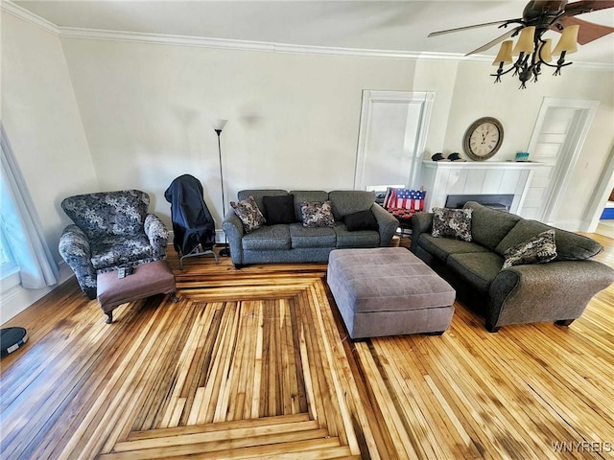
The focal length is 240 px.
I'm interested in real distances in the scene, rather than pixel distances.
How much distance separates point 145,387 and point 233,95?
331 cm

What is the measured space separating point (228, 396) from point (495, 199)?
4.66m

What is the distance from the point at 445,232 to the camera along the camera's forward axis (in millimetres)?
2934

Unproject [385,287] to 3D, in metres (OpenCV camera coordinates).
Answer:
(0.62, 0.45, 1.91)

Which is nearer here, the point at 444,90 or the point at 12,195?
the point at 12,195

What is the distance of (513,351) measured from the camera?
1.94m

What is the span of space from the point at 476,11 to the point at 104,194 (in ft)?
14.3

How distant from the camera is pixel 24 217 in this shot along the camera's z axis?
222 centimetres

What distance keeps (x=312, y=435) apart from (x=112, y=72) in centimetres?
424

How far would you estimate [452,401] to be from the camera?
1550 mm

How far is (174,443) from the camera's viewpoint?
131 centimetres

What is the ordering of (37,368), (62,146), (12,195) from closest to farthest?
1. (37,368)
2. (12,195)
3. (62,146)

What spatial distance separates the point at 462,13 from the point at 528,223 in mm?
2132

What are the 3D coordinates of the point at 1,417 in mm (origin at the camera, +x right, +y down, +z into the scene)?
(-1798, 1104, 1417)

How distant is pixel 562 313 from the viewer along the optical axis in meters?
2.09

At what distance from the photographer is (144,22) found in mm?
2564

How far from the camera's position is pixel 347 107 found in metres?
3.52

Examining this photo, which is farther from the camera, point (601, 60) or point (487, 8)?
point (601, 60)

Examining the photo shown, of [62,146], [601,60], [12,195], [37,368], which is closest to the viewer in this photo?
[37,368]

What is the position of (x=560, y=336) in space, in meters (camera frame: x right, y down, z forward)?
(2.20, 0.93, 2.09)

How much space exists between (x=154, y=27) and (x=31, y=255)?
2.69 m

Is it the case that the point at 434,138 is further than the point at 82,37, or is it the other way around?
the point at 434,138

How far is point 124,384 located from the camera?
5.30ft
